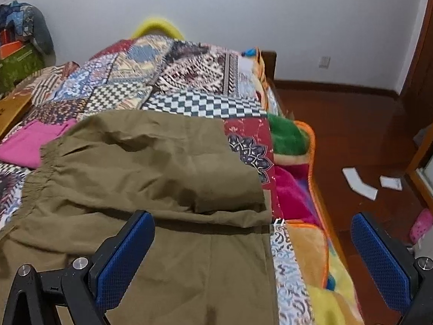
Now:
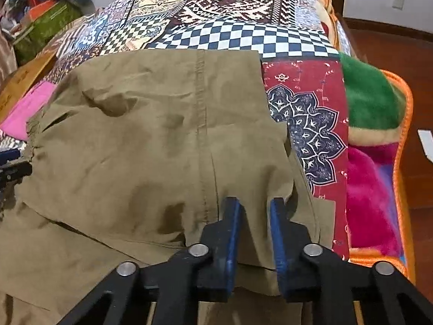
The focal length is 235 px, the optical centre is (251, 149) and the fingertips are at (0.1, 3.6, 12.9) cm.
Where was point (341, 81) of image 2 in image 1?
[268, 129]
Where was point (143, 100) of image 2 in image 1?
[162, 138]
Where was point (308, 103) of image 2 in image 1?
[250, 142]
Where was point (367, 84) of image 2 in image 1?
[284, 129]
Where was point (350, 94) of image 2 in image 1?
[273, 136]
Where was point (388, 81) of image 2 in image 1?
[297, 127]
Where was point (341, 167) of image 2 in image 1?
[271, 175]
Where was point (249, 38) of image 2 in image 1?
[211, 105]
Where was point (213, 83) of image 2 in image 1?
[197, 133]
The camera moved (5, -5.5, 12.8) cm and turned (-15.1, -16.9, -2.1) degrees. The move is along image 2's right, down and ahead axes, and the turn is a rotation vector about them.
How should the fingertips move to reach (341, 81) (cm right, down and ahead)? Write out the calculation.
Match in image 1: (268, 129)
Lens distortion: too large to triangulate
Depth ≈ 25.7 cm
Right of the camera ≈ 10.8 cm
Down from the camera ≈ -8.1 cm
From the fingertips = (right, down, depth) − fingertips = (10.8, -8.1, 25.7) − (0.1, 3.6, 12.9) = (10.7, -11.7, 12.8) cm
Would the fingertips close on that exact spot? no
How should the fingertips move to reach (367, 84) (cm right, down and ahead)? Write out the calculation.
Match in image 1: (284, 129)
Lens distortion: too large to triangulate
Depth ≈ 25.5 cm
Right of the camera ≈ 14.2 cm
Down from the camera ≈ -8.0 cm
From the fingertips = (right, down, depth) − fingertips = (14.2, -8.0, 25.5) − (0.1, 3.6, 12.9) = (14.1, -11.6, 12.6) cm
Would the fingertips close on that exact spot? no
